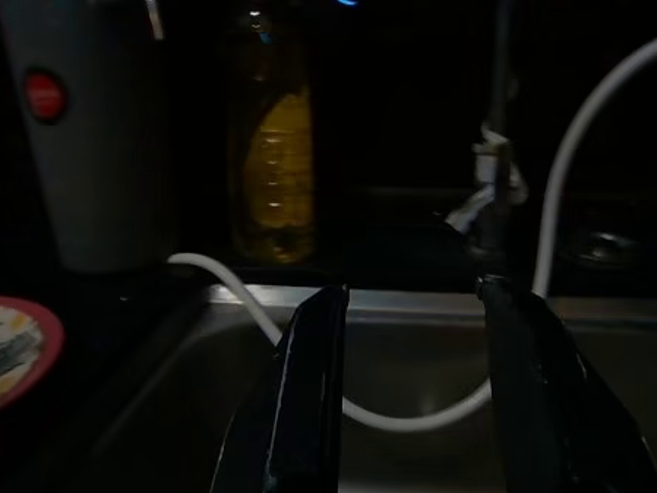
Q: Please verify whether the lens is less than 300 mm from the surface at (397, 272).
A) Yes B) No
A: B) No
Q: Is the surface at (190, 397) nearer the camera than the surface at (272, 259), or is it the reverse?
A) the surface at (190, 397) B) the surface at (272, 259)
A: A) the surface at (190, 397)
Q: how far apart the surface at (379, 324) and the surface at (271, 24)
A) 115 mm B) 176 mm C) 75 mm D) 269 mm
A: D) 269 mm
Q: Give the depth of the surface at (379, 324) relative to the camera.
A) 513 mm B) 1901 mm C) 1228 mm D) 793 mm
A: A) 513 mm
